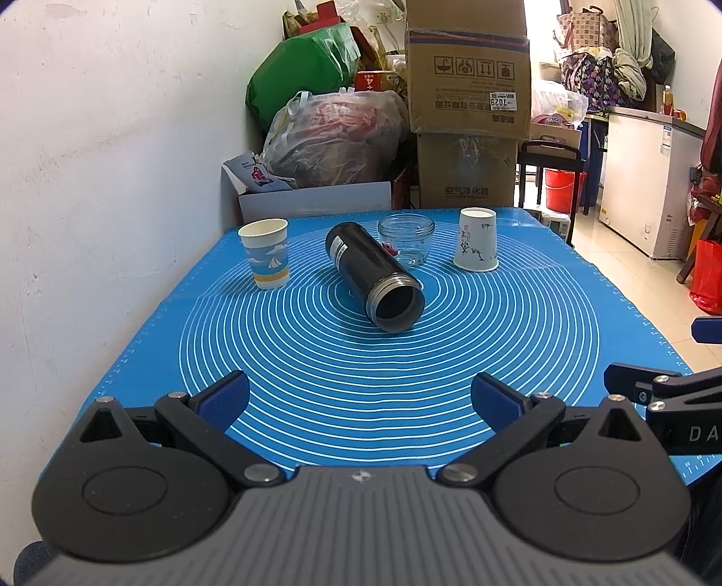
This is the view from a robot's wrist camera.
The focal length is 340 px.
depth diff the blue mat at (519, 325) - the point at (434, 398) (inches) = 2.9
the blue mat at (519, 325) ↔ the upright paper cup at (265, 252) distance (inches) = 13.0
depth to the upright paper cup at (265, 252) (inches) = 17.2
